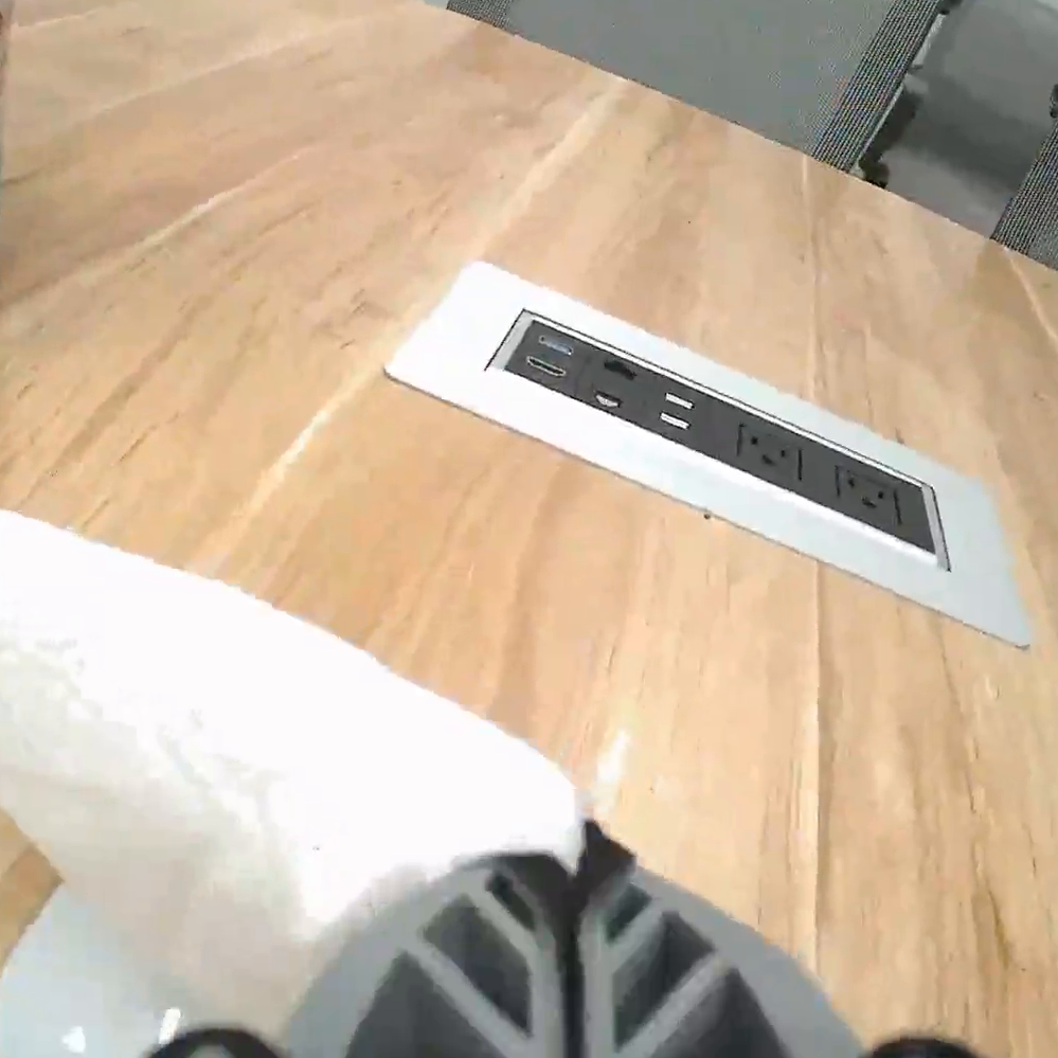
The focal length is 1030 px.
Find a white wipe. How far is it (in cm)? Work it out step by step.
Location: (214, 767)
Edges: (100, 915), (273, 608)
Size in pixels = √((273 − 100)² + (915 − 608)²) = 352 px
Actual size ≈ 4.8 cm
Distance = focal length × actual size / size in pixels = 1030 × 4.8 / 352 = 14.0 cm
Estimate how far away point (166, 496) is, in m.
0.265
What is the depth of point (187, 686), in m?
0.135
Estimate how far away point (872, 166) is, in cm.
215.6
